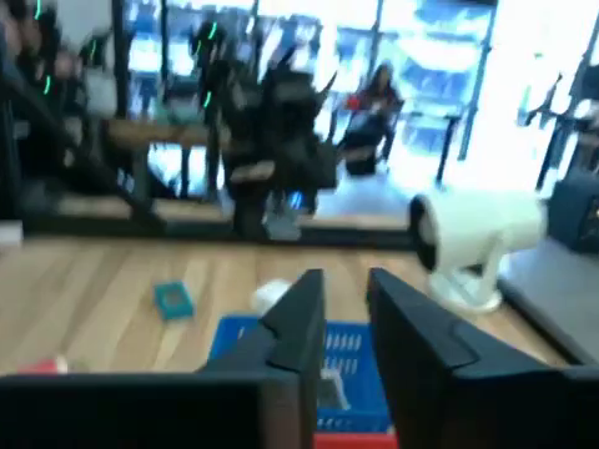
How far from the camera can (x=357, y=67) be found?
4.06 m

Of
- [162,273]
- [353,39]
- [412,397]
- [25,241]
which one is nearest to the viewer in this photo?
[412,397]

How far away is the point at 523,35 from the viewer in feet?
12.88

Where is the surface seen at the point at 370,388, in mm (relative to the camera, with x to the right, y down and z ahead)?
(64, 148, 366)

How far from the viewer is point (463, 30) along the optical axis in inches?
154.70

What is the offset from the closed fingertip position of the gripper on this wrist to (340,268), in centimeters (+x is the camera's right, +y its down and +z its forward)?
(4.8, 5.0, 51.4)

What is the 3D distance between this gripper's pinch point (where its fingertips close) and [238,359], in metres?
0.05

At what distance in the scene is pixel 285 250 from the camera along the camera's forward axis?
0.67 m

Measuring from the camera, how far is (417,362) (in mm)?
69

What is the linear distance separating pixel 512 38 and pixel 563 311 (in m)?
3.01

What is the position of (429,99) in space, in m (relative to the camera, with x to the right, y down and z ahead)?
(1.349, -1.298, 4.146)

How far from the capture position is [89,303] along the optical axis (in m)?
0.48

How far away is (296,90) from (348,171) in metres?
0.12

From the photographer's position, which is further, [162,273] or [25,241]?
[25,241]

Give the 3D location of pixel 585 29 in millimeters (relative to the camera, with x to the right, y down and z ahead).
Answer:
(2815, -1919, 3842)

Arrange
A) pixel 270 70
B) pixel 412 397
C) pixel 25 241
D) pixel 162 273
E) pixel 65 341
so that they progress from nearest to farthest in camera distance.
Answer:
pixel 412 397, pixel 65 341, pixel 270 70, pixel 162 273, pixel 25 241

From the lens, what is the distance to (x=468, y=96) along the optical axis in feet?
13.56

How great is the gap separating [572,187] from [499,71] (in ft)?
5.60

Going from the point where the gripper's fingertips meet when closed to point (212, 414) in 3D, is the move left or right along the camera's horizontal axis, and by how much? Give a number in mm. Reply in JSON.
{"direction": "left", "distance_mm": 22}

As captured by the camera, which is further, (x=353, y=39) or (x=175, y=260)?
(x=353, y=39)

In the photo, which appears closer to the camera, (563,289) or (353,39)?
(563,289)

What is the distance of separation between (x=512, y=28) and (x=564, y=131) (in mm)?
1370

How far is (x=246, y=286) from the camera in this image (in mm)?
552

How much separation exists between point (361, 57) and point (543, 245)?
2426mm

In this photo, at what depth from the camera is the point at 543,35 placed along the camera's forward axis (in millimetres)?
3911

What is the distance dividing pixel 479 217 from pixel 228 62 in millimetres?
464

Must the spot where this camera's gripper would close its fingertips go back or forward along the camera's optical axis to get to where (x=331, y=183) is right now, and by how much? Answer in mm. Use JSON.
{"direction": "forward", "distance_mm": 299}
